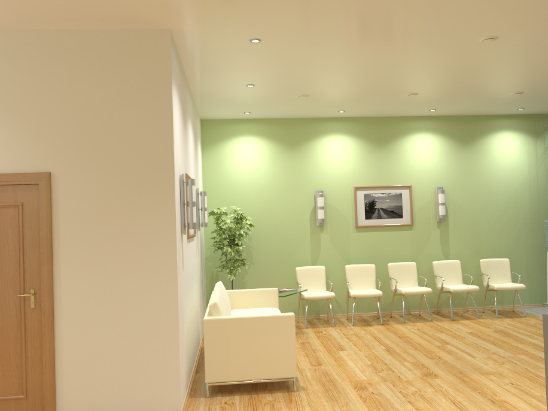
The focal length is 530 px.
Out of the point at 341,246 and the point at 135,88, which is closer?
the point at 135,88

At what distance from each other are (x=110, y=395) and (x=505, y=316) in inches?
249

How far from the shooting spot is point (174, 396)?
456cm

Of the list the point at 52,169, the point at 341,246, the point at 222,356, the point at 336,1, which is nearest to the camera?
the point at 336,1

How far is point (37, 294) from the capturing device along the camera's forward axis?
14.8ft

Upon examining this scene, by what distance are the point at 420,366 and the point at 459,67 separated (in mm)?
3426

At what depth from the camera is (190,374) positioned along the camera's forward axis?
5.52 meters

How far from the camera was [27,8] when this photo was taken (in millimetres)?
4140

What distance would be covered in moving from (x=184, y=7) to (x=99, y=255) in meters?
2.17

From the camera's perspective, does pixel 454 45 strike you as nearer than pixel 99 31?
No

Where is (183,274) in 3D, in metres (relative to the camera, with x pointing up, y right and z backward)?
(-0.66, -0.87, -5.10)

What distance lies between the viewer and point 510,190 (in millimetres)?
9101

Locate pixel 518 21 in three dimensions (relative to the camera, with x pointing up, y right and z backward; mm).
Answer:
(1647, 2184, -4696)

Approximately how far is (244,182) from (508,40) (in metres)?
4.69

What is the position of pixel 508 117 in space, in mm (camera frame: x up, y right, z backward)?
(1530, 4074, -9142)

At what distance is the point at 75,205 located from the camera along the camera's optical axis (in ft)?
14.9

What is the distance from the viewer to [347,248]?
8.86 meters

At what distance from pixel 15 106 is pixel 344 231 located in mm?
5620

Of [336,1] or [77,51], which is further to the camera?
[77,51]

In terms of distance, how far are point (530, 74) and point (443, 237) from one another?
3.29 metres

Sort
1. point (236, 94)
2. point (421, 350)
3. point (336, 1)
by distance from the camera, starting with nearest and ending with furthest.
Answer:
1. point (336, 1)
2. point (421, 350)
3. point (236, 94)

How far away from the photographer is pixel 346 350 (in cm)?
660

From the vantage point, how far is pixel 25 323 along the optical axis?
4503mm
